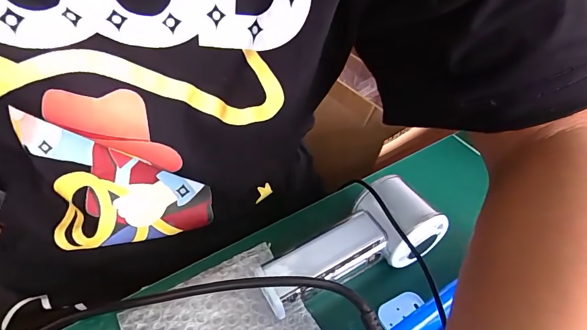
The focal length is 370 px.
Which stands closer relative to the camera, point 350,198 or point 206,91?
point 206,91

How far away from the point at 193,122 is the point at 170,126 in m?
0.02

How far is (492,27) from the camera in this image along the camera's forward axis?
0.18 m

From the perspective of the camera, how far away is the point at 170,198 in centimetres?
31.2

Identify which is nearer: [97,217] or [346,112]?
[97,217]

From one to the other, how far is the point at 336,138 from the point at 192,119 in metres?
0.40

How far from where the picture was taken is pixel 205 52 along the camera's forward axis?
0.766 ft

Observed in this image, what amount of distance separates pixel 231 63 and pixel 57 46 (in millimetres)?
97

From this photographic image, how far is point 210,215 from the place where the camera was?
321 millimetres

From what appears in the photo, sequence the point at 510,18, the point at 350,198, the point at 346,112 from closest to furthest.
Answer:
the point at 510,18 → the point at 350,198 → the point at 346,112

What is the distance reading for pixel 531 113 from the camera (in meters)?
0.19

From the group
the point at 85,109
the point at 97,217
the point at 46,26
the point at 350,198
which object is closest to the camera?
the point at 46,26

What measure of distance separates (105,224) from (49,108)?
0.350ft

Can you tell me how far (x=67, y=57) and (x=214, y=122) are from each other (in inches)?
3.61

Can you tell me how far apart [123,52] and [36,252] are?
0.22 m

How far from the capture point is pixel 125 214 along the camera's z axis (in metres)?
0.30

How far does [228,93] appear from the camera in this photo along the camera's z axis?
0.24 m

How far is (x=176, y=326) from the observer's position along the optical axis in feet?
0.86

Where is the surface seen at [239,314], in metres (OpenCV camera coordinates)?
(-0.041, 0.113, 0.276)

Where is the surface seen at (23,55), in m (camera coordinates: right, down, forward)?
(-0.148, -0.060, 0.204)

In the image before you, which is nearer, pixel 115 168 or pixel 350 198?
pixel 115 168

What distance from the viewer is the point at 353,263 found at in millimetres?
288

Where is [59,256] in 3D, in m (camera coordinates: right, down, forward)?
(-0.210, 0.082, 0.328)
